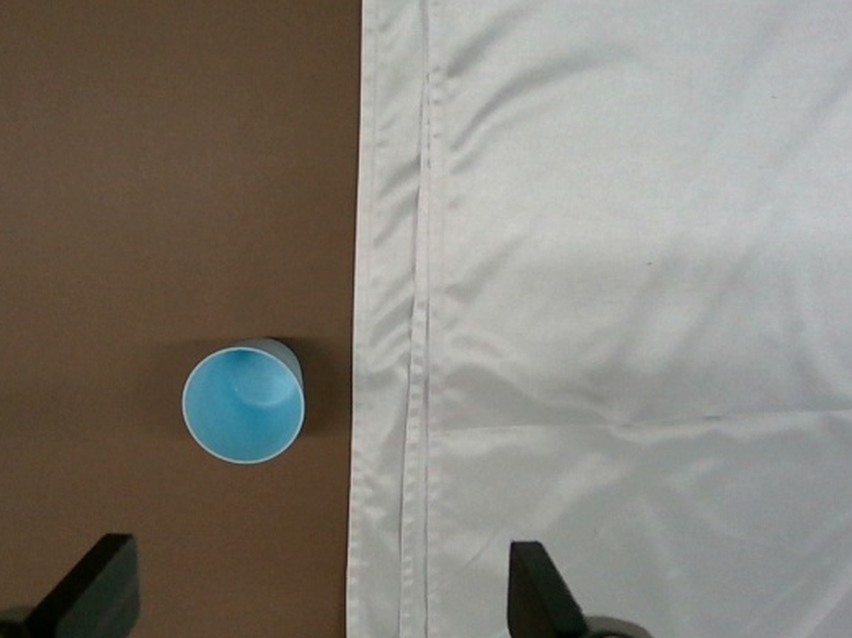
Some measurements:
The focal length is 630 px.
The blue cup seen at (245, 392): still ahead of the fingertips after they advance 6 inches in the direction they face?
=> Yes
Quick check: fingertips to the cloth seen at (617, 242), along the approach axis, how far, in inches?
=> 12.0 inches
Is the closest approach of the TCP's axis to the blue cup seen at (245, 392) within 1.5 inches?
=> No
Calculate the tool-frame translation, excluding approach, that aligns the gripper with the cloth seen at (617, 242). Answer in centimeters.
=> Right by 19.5 centimeters; up by 10.0 centimeters
